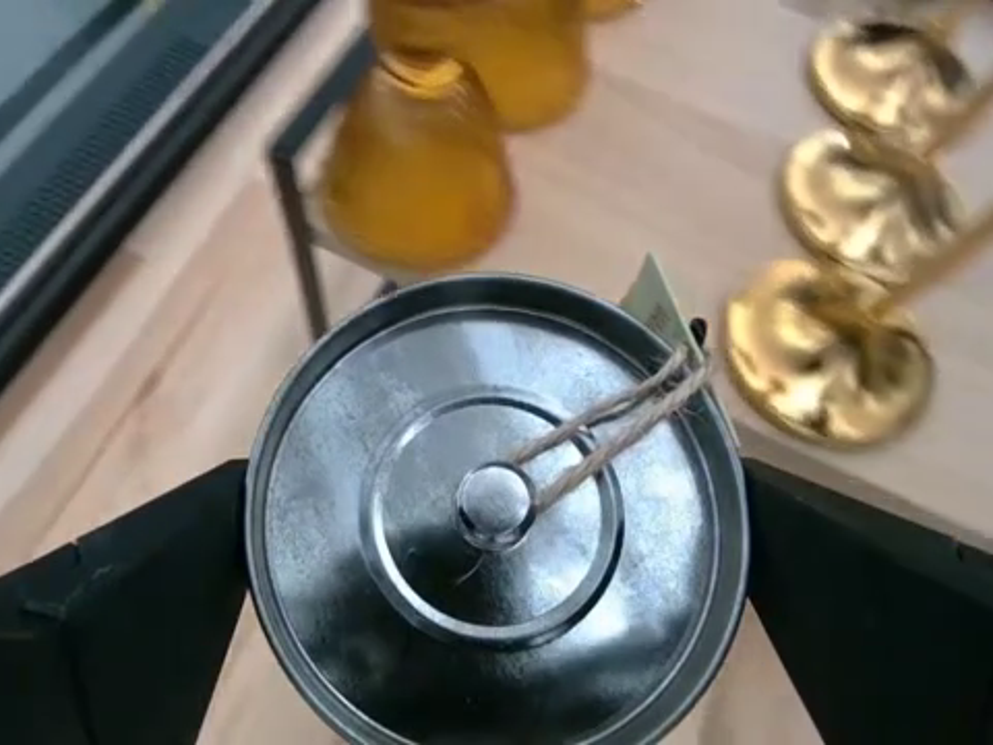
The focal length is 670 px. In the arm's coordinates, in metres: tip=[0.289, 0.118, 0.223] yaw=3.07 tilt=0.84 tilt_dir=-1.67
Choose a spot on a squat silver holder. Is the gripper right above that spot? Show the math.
Squat silver holder: at (493, 508)
Spot straight below the gripper: (497, 495)
Error right in the picture ≈ -0.003 m
Error up in the picture ≈ -0.006 m
Picture right, in the arm's axes = (cos(yaw), sin(yaw)) = (cos(3.07), sin(3.07)) = (-0.997, 0.072)
Picture up, in the arm's axes = (-sin(yaw), cos(yaw)) = (-0.072, -0.997)
Move = error right * picture right + error up * picture up = -0.003 * (-0.997, 0.072) + (-0.006) * (-0.072, -0.997) = (0.003, 0.006) m
Target = tip + move = (0.289, 0.118) + (0.003, 0.006) = (0.292, 0.124) m
Distance to move = sqrt(0.003^2 + 0.006^2) = 0.007 m
Lined up (within 0.02 m)? 0.007 < 0.02, so yes
